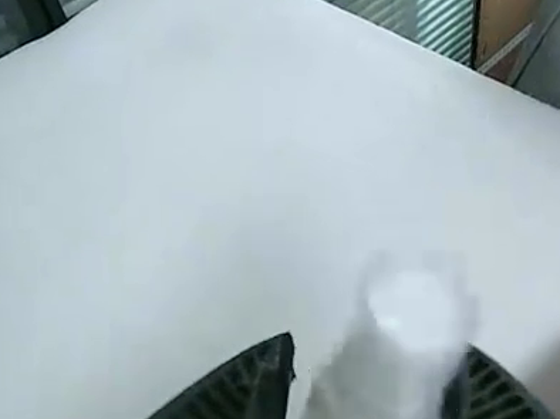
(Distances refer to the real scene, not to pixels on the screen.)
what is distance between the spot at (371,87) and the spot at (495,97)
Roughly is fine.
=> 0.09 metres
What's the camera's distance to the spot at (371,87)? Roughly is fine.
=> 0.49 metres
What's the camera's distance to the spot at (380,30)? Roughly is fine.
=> 0.53 metres
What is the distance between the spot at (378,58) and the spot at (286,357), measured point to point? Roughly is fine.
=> 0.42 metres
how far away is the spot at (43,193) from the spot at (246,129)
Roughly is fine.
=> 0.15 metres
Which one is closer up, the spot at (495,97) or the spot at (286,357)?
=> The spot at (286,357)
